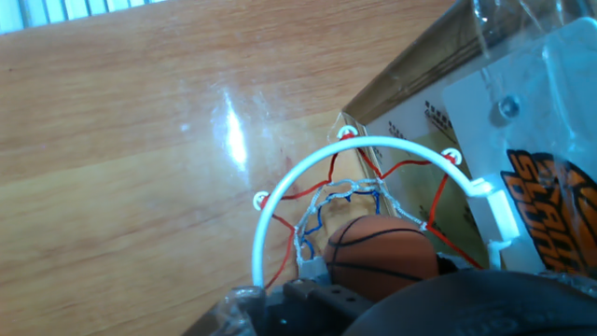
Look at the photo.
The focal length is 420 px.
Between the spot at pixel (x=520, y=252) and the spot at pixel (x=100, y=114), which is further from where the shot was taken?
Answer:
I think the spot at pixel (x=100, y=114).
quick q: the spot at pixel (x=409, y=134) farther from cam than the spot at pixel (x=102, y=261)? True or false?
Answer:
False
I need the depth offset of the spot at pixel (x=113, y=319) relative to the spot at pixel (x=570, y=195), please. No need to be exact.
Answer:
Roughly 0.28 m farther from the camera.
Please determine how far apart the spot at pixel (x=299, y=107) and the spot at pixel (x=100, y=114) are. No need to be exact.
Answer:
approx 0.23 m
Distance between the spot at pixel (x=102, y=261) and the spot at pixel (x=570, y=195) please
No need to be exact.
Answer:
That's roughly 0.46 m.
How far away from the viewer does the spot at pixel (x=299, y=107) sit? No need to be exact.
Answer:
Depth: 0.49 m.
